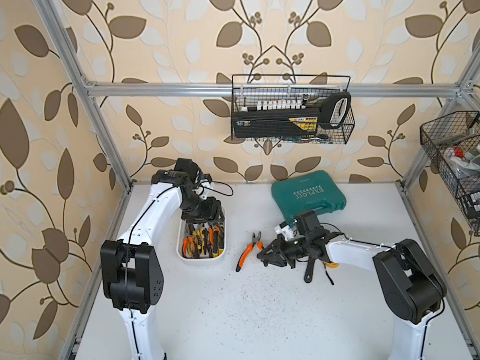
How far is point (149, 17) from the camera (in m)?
0.802
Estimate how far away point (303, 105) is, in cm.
85.3
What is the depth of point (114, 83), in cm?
93.4
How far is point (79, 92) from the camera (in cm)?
92.6
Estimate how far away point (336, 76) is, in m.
0.912
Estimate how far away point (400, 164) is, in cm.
118.5
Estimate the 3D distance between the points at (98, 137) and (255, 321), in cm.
83.7
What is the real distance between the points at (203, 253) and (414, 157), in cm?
90.2
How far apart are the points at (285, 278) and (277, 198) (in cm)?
32.0
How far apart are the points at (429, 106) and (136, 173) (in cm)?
113.3
